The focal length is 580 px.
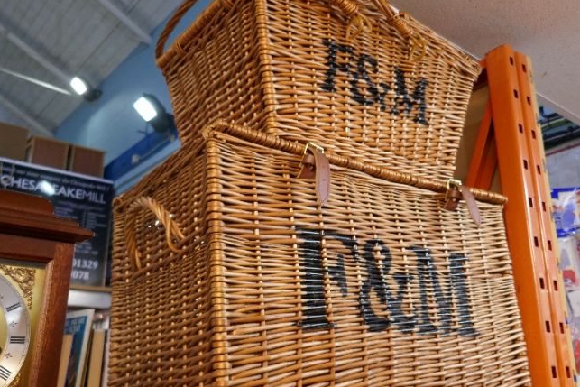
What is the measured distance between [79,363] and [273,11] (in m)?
1.02

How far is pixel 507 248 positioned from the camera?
101cm

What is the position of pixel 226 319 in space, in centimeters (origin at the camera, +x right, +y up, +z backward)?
(-7, -14, -68)

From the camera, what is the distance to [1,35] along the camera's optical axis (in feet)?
22.9

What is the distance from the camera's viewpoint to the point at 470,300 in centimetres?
91

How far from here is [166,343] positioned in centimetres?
81

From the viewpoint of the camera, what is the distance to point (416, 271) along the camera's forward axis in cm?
86

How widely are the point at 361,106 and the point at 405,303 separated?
1.03 ft

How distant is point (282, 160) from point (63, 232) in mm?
302

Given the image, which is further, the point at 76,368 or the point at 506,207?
the point at 76,368

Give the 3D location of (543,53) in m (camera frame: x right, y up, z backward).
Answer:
(0.57, 0.32, -1.28)

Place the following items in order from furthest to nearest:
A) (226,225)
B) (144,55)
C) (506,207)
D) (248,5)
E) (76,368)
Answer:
(144,55) > (76,368) > (506,207) > (248,5) > (226,225)

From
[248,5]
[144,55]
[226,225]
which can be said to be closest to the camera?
[226,225]

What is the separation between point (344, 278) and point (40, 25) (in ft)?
21.8

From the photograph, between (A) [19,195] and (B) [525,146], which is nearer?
(A) [19,195]

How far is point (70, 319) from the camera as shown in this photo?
1510mm

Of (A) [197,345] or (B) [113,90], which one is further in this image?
(B) [113,90]

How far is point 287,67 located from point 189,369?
44cm

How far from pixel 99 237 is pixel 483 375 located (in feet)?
13.2

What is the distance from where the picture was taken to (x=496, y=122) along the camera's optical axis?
3.76ft

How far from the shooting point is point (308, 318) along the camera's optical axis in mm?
729

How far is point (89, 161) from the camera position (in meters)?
5.16

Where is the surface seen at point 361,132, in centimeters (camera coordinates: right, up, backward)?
(11, 10, -92)
